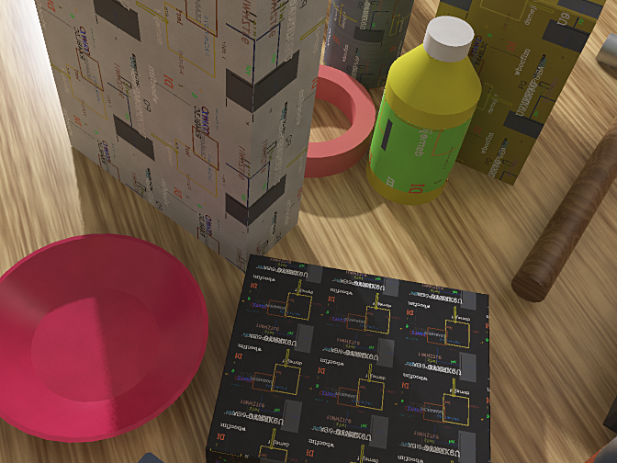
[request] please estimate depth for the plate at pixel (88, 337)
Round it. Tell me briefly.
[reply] Roughly 46 centimetres from the viewpoint.
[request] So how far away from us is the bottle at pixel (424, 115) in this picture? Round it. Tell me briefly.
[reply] Looks like 48 centimetres.
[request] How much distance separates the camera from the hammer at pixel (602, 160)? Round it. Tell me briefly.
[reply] Looks like 57 centimetres.
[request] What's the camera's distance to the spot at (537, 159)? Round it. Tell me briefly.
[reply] That's 60 centimetres.
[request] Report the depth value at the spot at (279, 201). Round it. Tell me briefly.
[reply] Roughly 48 centimetres from the viewpoint.
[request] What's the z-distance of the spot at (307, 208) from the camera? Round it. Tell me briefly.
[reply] That's 55 centimetres.
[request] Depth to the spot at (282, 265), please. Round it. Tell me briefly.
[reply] The spot at (282, 265) sits about 47 centimetres away.
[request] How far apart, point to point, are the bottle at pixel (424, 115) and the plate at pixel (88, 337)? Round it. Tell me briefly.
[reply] Looks like 27 centimetres.
